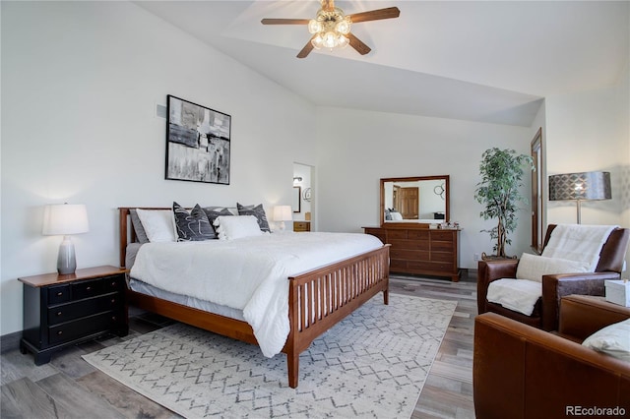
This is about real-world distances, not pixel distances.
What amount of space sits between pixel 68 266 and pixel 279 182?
3.55 meters

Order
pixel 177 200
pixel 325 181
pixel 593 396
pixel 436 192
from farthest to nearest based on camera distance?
pixel 325 181, pixel 436 192, pixel 177 200, pixel 593 396

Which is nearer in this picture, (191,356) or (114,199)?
(191,356)

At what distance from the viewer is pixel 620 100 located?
3104 mm

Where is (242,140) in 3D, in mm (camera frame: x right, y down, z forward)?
(-1173, -1125, 4922)

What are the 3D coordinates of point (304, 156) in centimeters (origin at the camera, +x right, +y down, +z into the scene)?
(-22, -113, 649)

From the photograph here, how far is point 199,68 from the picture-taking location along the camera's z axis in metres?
4.18

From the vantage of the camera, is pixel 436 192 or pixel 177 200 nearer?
pixel 177 200

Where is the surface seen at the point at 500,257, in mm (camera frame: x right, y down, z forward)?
(2541, 654, 4156)

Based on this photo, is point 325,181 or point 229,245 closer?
point 229,245

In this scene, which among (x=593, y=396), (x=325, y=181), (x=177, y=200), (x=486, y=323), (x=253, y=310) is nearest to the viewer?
(x=593, y=396)

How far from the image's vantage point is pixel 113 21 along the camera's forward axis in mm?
3250

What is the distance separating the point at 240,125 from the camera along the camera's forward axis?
4.88 meters

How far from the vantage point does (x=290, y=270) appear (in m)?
2.11

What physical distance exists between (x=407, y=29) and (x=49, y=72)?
138 inches

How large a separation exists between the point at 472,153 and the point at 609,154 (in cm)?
216

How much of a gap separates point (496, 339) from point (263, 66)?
480 centimetres

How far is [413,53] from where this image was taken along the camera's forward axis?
3564 mm

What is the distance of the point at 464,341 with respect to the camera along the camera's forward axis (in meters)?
2.69

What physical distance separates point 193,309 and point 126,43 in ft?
9.82

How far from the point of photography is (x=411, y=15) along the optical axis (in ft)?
9.86

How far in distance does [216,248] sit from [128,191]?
162cm

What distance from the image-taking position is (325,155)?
677 cm
